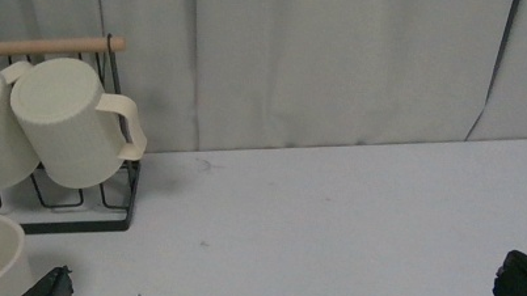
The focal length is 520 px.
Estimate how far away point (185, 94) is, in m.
0.604
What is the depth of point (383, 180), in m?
0.598
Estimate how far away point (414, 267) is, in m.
0.474
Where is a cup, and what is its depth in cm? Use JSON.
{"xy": [64, 110], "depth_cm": 42.3}
